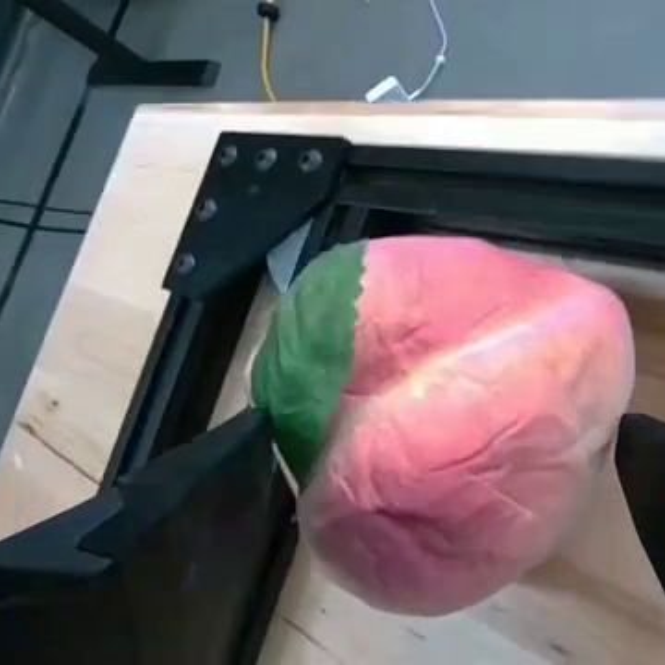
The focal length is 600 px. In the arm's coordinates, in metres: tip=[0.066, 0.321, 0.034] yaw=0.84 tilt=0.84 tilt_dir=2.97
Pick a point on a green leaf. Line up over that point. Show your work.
Green leaf: pixel (307, 361)
Spot straight below the gripper: (457, 441)
Error right in the picture ≈ -0.016 m
Error up in the picture ≈ 0.012 m
Picture right, in the arm's axes = (cos(yaw), sin(yaw)) = (cos(0.84), sin(0.84)) = (0.667, 0.745)
Picture up, in the arm's axes = (-sin(yaw), cos(yaw)) = (-0.745, 0.667)
Move = error right · picture right + error up · picture up = -0.016 · (0.667, 0.745) + 0.012 · (-0.745, 0.667) = (-0.020, -0.004) m
New position = tip + move = (0.066, 0.321) + (-0.020, -0.004) = (0.046, 0.317) m
Distance to move = √((-0.020)² + (-0.004)²) = 0.02040 m
Lined up already (within 0.02 m)? 0.02040 ≥ 0.02, so no
